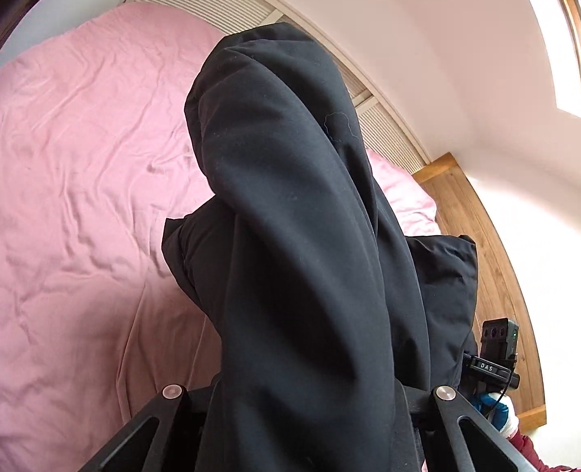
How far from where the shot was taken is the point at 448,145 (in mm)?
1484

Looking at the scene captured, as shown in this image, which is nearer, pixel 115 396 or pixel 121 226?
pixel 115 396

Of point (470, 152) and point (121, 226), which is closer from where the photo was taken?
point (121, 226)

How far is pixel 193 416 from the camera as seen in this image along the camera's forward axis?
0.211 feet

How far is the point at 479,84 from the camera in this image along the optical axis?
38.46 inches

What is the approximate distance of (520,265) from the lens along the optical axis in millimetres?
940

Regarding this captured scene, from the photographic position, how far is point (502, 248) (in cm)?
102.0

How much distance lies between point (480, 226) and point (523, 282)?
42.3 centimetres

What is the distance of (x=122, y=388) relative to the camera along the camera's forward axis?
201mm

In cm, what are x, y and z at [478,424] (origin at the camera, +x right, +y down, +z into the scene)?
(5.3, 5.3, 4.0)

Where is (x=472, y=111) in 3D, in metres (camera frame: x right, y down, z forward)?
(1.171, -0.868, 1.181)

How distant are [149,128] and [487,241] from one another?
1.56 metres

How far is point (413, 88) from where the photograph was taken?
116.2 cm

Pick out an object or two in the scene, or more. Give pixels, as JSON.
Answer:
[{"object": "pink bed", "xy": [72, 193]}]

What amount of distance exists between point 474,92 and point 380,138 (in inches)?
29.27

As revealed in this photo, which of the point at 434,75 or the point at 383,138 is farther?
the point at 383,138

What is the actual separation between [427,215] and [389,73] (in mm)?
840

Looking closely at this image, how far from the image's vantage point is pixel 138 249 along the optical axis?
0.956 feet
